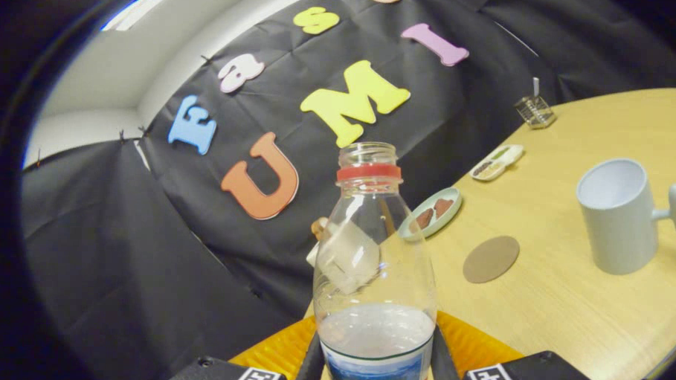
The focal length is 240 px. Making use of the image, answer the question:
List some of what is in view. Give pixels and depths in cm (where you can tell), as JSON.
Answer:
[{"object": "wooden table", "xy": [599, 329]}, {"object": "white oblong tray", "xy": [498, 162], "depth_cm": 55.3}, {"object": "small green plate", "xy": [433, 213]}, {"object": "clear plastic bottle", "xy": [375, 276]}, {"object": "pale mug-like cup", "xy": [616, 217]}, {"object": "round brown coaster", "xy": [491, 258], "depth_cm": 28.9}]

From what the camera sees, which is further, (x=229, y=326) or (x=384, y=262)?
(x=229, y=326)

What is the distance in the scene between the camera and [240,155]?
95.0 cm

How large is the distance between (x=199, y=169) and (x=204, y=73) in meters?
0.606

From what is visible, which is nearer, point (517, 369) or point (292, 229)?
point (517, 369)

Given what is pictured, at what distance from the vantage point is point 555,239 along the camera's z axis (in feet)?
0.691

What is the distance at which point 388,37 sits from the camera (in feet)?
2.712

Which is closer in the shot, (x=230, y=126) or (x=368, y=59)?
(x=368, y=59)

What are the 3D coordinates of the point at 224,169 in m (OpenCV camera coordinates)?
(-0.489, -0.114, 0.965)

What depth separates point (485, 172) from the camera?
0.561 metres

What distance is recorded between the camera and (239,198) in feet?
3.091

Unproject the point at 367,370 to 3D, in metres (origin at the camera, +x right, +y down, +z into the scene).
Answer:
(0.009, 0.086, 0.075)

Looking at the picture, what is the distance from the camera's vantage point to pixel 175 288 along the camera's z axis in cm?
66.6

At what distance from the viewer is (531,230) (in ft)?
0.870

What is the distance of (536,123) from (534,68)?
1.720ft

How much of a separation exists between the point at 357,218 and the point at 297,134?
85.6 cm

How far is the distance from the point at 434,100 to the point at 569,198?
664mm

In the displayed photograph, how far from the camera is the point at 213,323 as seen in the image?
2.180ft
